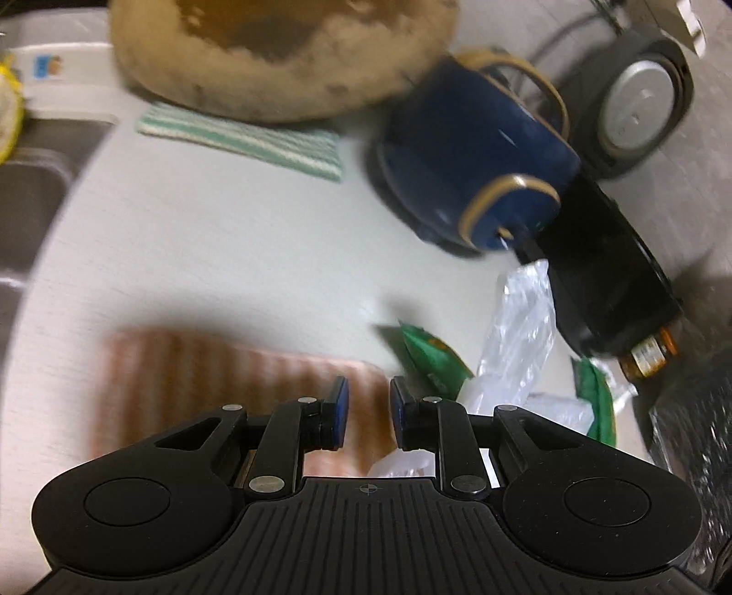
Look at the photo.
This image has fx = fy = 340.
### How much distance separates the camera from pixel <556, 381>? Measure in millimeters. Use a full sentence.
Pixel <556, 381> lies at roughly 360 mm from the camera.

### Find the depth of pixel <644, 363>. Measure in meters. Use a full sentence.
Pixel <644, 363> lies at roughly 0.461 m from the camera.

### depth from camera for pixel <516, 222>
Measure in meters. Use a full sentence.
Measured from the camera, pixel <516, 222> is 0.324 m away.

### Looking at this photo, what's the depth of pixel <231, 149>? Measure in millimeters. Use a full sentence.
Pixel <231, 149> lies at roughly 308 mm from the camera.

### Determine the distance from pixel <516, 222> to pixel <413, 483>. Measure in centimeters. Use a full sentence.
The segment joining pixel <516, 222> and pixel <413, 483> has a length of 32.1 cm.

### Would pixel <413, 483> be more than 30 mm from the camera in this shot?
yes

